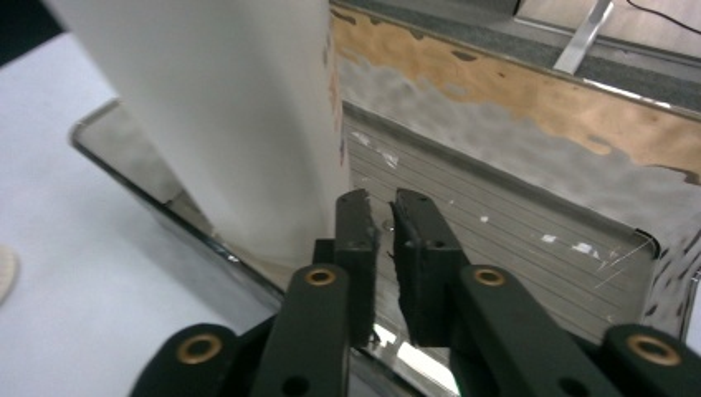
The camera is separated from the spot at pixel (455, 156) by 23.5 centimetres.
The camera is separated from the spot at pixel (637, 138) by 16.5 centimetres.
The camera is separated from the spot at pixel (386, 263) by 19.7 centimetres.
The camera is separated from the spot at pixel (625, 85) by 116.1 centimetres.
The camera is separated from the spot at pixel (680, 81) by 115.1 centimetres.
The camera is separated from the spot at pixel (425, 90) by 21.8 centimetres.
